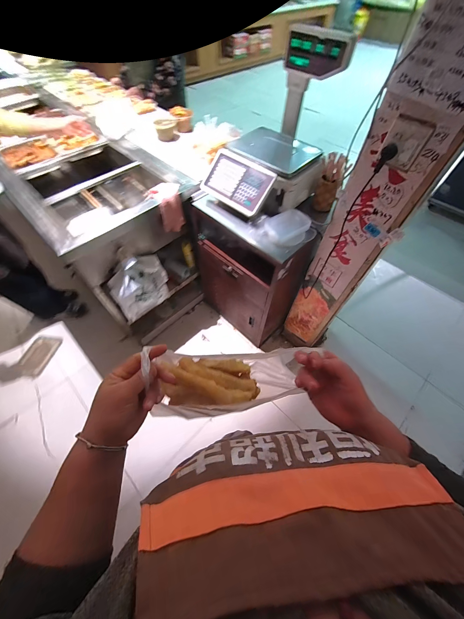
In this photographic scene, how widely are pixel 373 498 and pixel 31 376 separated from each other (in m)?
1.843

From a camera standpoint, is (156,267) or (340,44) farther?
(156,267)

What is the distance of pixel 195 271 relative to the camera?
4.929 feet

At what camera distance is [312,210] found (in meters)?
1.068

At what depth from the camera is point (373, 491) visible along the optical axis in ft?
0.687

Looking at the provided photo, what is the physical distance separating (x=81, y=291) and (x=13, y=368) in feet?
2.025

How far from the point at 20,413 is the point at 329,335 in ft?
6.480

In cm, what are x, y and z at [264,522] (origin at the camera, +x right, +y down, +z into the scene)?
(2.6, 17.1, 18.7)

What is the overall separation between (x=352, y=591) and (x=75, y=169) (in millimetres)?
1844

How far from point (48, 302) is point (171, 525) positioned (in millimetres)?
1854

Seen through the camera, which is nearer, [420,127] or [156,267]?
[420,127]

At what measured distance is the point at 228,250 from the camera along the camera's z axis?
1192 mm

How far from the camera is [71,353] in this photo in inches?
56.87

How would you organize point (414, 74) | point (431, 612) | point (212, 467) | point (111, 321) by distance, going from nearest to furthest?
point (431, 612)
point (212, 467)
point (414, 74)
point (111, 321)

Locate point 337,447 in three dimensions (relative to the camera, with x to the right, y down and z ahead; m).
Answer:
(0.116, 0.152, 0.256)

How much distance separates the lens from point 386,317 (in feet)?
6.297

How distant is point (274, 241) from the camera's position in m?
0.903

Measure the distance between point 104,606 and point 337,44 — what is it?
1324mm

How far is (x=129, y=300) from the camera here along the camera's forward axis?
113.0 cm

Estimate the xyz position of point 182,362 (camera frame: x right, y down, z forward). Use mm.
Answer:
(-124, 133, 579)

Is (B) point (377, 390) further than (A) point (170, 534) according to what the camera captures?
Yes

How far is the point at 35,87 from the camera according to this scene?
170.4 cm

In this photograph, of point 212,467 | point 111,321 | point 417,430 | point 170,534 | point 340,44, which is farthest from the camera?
point 111,321
